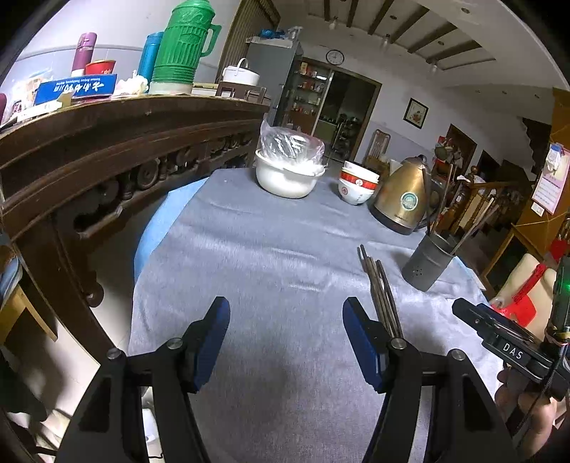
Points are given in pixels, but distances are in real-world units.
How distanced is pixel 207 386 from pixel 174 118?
0.416 metres

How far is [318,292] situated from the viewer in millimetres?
299

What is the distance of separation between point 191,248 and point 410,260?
39.3cm

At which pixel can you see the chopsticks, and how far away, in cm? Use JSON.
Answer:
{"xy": [381, 292], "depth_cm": 32.4}

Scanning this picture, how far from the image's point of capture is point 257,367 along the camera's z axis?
19.1 centimetres

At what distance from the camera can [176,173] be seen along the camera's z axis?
438 mm

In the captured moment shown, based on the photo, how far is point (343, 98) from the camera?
3854 millimetres

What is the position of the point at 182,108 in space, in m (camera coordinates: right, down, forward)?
(-0.191, -0.257, 0.321)

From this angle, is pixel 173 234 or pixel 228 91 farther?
pixel 228 91

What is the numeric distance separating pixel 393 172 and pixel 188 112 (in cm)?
54.3

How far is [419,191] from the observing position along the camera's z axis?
0.502 metres

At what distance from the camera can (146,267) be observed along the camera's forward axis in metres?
0.239

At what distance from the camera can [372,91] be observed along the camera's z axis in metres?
3.540

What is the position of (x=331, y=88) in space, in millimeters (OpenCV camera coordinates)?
(1031, -3357, 3778)

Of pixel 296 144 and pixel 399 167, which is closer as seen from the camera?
pixel 296 144

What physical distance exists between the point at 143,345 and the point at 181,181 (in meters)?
0.392

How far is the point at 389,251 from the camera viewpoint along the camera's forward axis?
45.6 centimetres

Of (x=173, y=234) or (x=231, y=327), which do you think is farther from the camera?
(x=173, y=234)
